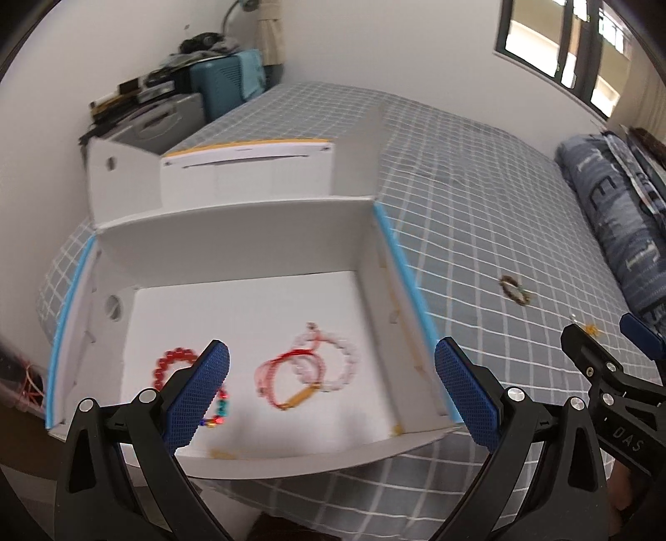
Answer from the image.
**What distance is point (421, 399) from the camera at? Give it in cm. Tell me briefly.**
Looking through the camera, point (421, 399) is about 18.5 cm away.

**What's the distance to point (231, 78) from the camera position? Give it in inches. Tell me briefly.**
The estimated depth of point (231, 78) from the camera is 29.2 in.

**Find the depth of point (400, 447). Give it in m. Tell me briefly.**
In this image, the depth of point (400, 447) is roughly 0.142 m.

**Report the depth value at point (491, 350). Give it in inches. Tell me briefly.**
From the viewpoint of this photo, point (491, 350) is 11.1 in away.

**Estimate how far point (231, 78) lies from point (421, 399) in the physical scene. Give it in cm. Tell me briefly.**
The real-world distance between point (421, 399) and point (231, 78) is approximately 114.2 cm.

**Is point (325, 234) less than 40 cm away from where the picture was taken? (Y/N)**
Y

